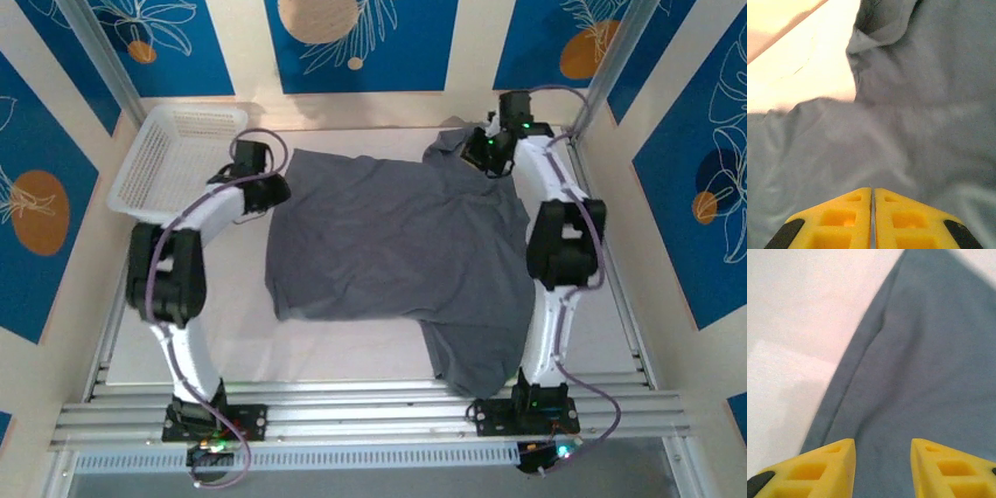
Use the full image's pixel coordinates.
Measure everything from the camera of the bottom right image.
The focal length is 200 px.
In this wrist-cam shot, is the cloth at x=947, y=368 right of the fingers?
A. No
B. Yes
B
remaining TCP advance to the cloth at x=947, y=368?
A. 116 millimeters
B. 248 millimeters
A
